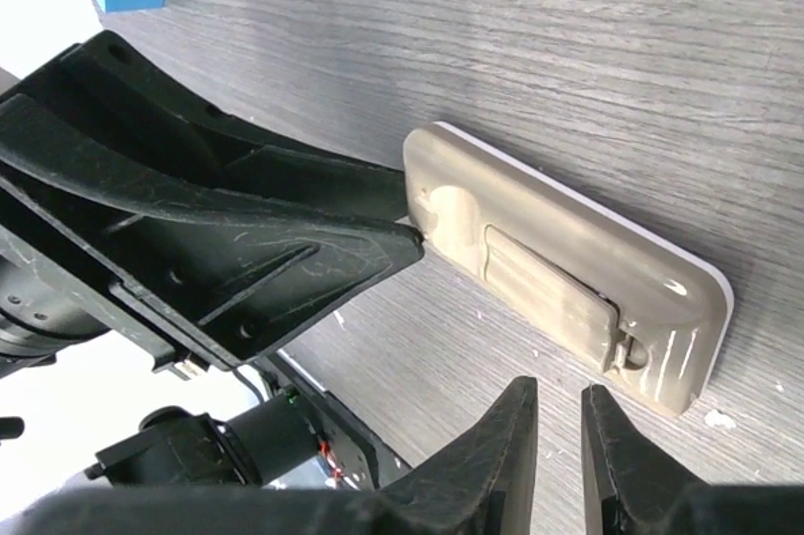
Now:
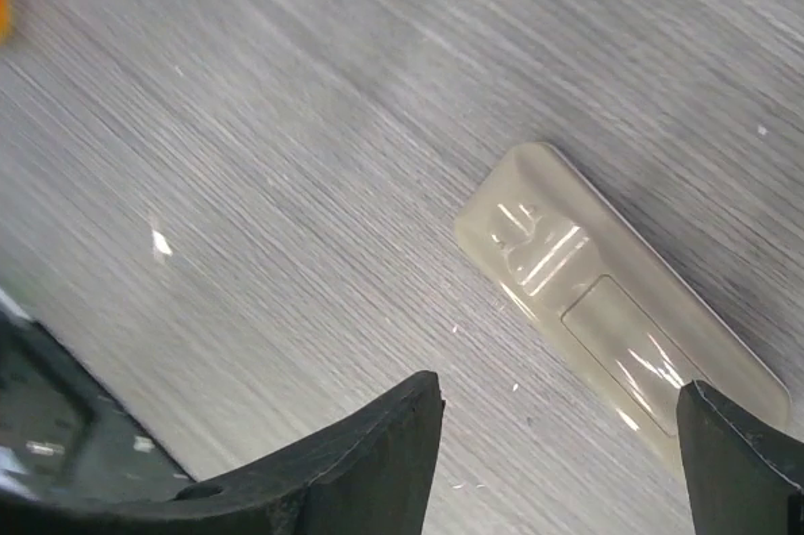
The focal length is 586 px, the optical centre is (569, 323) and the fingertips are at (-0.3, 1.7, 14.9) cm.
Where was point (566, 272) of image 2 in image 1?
[465, 235]
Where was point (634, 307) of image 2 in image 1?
[520, 247]
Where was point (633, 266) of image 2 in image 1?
[505, 207]
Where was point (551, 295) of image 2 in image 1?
[467, 260]
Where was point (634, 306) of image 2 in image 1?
[521, 244]
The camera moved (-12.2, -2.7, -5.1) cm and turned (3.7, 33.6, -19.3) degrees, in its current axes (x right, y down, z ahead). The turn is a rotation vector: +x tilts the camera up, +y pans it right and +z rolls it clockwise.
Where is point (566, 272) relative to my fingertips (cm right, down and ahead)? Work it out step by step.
Match in image 1: (465, 235)
Lens distortion: small
Without the rotation = (465, 235) rotated by (-3.7, -33.6, 19.3) degrees = (71, 142)
Shift in x = 71 - 566 = -495 px
Pixels from centre = 71 - 569 = -498 px
Depth = (focal length × move right - pixels from centre × move ahead) / shift = (586 × (-12.2) - (-498) × (-5.1)) / (-495) = (-7149.2 - 2539.8) / (-495) = -9689 / (-495) = 19.6 cm
Right of the camera = (x - centre x) × depth / focal length = (566 - 569) × 19.6 / 586 = -0.1 cm
Down from the camera = (y - centre y) × depth / focal length = (272 - 323) × 19.6 / 586 = -1.7 cm
From the fingertips = (right, down, depth) - fingertips = (-0.1, -1.7, 19.6) - (-0.3, 1.7, 14.9) = (0.2, -3.4, 4.7) cm
Would the fingertips close on that exact spot? no
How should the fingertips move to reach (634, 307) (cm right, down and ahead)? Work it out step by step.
Match in image 1: (520, 247)
Lens distortion: small
Without the rotation = (520, 247) rotated by (-3.7, -33.6, 19.3) degrees = (148, 189)
Shift in x = 148 - 634 = -486 px
Pixels from centre = 148 - 569 = -421 px
Depth = (focal length × move right - pixels from centre × move ahead) / shift = (586 × (-12.2) - (-421) × (-5.1)) / (-486) = (-7149.2 - 2147.1) / (-486) = -9296.3 / (-486) = 19.1 cm
Right of the camera = (x - centre x) × depth / focal length = (634 - 569) × 19.1 / 586 = 2.1 cm
Down from the camera = (y - centre y) × depth / focal length = (307 - 323) × 19.1 / 586 = -0.5 cm
From the fingertips = (right, down, depth) - fingertips = (2.1, -0.5, 19.1) - (-0.3, 1.7, 14.9) = (2.4, -2.2, 4.2) cm
Would the fingertips close on that exact spot? no
